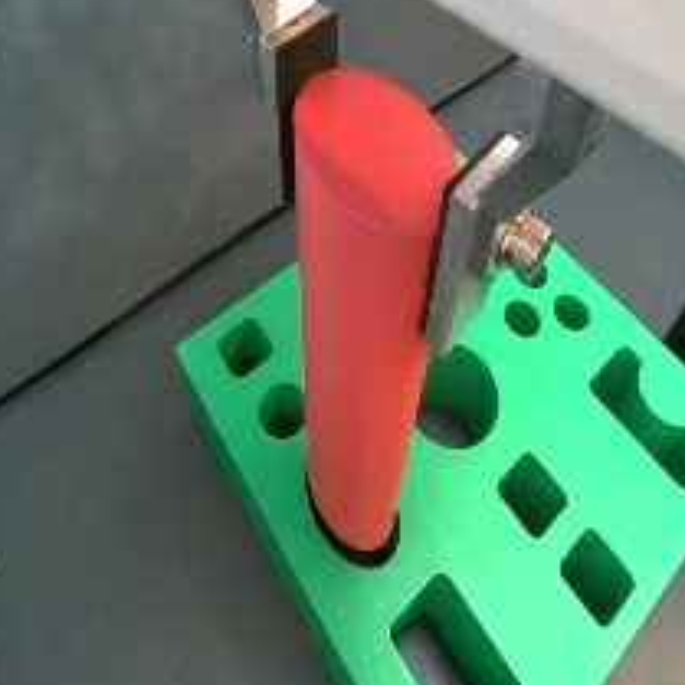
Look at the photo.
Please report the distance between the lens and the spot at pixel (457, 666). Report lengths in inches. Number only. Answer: 10.4
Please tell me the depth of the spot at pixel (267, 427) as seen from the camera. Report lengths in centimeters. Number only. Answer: 29.6
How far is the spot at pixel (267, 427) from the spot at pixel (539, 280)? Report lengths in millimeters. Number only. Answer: 191
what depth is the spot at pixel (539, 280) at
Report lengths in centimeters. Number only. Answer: 33.9
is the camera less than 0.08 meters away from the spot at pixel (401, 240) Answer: nope
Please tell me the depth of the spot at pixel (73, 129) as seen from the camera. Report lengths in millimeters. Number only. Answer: 331
